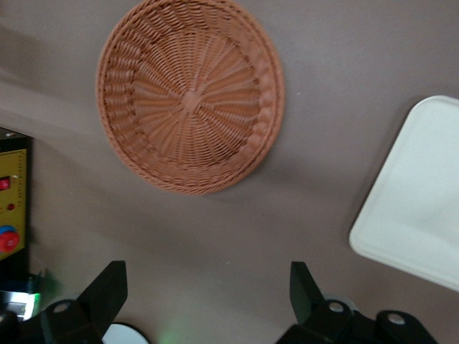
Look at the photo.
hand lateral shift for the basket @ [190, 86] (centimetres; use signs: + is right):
-5.2
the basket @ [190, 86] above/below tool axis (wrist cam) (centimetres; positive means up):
14.7
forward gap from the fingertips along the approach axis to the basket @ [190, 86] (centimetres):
31.3
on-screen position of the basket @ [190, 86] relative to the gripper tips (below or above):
above
